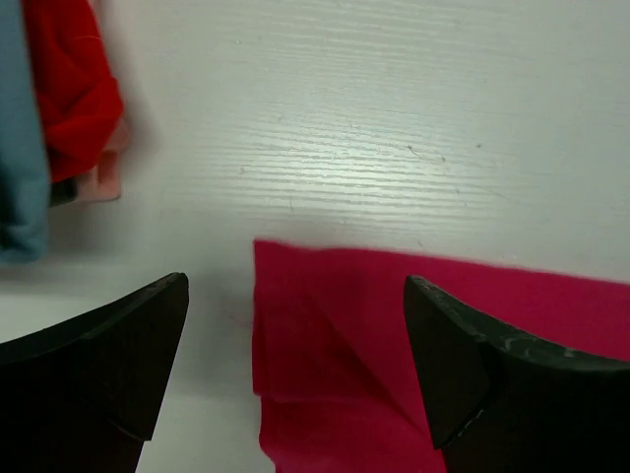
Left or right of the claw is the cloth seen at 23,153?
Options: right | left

left

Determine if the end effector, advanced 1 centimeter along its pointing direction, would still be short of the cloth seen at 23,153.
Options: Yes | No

Yes

